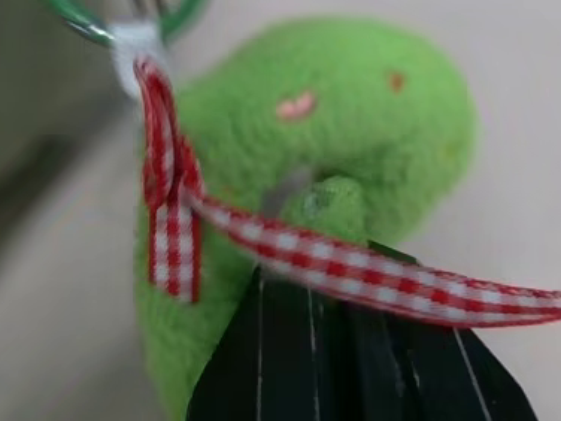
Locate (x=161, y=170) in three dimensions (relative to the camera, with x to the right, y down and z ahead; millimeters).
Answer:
(-17, -6, 87)

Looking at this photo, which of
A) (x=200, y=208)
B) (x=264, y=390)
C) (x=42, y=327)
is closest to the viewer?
(x=264, y=390)

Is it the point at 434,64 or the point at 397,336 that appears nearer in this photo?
the point at 397,336

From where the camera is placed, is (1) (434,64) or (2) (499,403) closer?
(2) (499,403)

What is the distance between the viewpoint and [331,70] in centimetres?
9.3

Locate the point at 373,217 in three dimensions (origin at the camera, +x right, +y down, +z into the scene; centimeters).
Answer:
(1.6, 0.1, 10.0)

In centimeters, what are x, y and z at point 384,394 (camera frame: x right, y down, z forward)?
(1.1, 1.9, 6.2)

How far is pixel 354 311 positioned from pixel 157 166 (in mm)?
37

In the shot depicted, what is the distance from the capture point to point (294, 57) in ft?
0.307

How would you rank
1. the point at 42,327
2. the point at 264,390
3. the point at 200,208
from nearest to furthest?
the point at 264,390 → the point at 200,208 → the point at 42,327

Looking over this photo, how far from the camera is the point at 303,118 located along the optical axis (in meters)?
0.090

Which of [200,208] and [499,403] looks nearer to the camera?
[499,403]

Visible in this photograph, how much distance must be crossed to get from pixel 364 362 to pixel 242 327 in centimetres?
1.5

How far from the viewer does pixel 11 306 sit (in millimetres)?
123

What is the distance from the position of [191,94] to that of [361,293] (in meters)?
0.044

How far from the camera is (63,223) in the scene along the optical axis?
137 millimetres

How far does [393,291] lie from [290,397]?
0.017 m

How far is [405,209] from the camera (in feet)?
0.336

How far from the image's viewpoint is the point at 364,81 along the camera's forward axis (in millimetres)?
93

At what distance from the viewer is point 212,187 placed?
3.61 inches

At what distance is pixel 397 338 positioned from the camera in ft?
0.221
